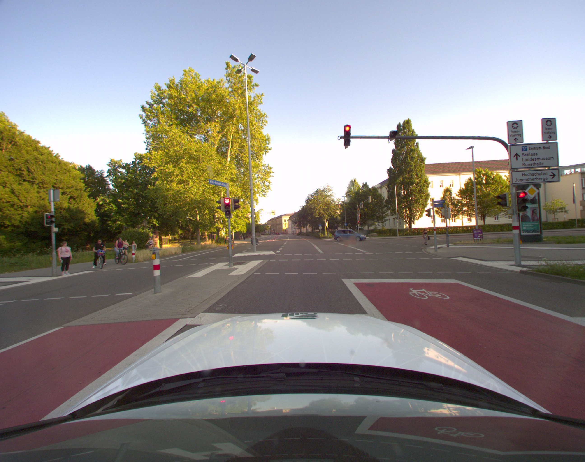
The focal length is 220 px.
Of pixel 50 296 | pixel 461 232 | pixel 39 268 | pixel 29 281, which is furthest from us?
pixel 461 232

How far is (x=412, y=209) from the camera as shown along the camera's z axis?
40593 mm

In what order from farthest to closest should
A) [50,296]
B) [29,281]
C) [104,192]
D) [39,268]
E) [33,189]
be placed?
1. [104,192]
2. [33,189]
3. [39,268]
4. [29,281]
5. [50,296]

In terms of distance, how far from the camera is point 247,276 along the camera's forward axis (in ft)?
25.3

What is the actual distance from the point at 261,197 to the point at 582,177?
217ft

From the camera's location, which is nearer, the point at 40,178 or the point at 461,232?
the point at 40,178

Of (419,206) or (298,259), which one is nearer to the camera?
(298,259)

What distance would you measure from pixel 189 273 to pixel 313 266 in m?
5.27

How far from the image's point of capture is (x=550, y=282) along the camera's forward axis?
631 cm

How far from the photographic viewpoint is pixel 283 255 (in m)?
14.7

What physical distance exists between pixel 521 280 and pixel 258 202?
36.4 metres

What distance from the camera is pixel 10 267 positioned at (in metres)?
13.2

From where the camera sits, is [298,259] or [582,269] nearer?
[582,269]

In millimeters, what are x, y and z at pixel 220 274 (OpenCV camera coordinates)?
(-2887, 1679, 8327)

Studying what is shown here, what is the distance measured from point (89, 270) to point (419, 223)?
56263mm

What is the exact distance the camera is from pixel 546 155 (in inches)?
347

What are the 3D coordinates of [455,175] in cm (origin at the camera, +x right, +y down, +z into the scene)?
(3737, -1260, 5137)

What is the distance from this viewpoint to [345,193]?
56.0 m

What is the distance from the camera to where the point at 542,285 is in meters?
5.89

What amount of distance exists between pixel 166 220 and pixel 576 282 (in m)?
59.6

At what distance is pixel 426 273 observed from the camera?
25.2 ft

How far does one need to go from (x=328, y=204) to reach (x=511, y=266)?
3594cm

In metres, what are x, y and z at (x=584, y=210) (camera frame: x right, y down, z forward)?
(54.07, -3.52, 41.05)
